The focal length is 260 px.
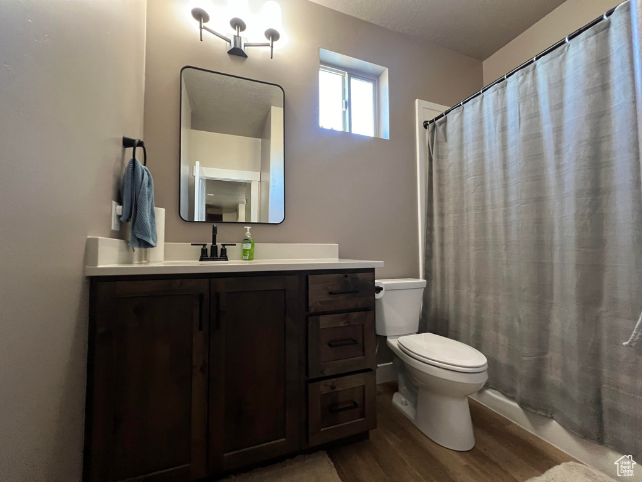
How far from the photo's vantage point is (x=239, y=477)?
1093 mm

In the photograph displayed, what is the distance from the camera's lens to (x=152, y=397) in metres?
0.93

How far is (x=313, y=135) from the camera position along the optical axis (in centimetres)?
177

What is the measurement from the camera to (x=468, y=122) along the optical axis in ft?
5.72

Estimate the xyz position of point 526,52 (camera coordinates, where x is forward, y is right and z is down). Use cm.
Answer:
(201, 155, -143)

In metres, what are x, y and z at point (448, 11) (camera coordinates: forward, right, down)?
(1.84, 0.89, -1.60)

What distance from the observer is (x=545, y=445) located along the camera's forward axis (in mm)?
1278

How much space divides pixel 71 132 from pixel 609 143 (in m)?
1.93

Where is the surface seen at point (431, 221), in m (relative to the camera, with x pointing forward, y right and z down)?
(2.00, 0.83, -0.15)

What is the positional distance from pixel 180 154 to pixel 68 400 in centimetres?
119

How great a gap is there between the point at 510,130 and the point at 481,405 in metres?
1.63

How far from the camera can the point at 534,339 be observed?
1330 millimetres

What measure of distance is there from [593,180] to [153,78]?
2.21m

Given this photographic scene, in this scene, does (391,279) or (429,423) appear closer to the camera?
(429,423)

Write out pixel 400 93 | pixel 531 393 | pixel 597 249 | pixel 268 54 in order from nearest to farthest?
pixel 597 249, pixel 531 393, pixel 268 54, pixel 400 93

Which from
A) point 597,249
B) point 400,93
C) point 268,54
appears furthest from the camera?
point 400,93

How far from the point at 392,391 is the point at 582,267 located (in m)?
1.28

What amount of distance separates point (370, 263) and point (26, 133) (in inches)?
46.6

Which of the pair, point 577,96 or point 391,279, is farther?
point 391,279

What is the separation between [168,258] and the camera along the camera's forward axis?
4.68 feet

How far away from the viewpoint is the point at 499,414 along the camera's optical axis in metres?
1.51

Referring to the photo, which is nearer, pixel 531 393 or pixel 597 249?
pixel 597 249

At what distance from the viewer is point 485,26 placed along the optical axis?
1.97 metres
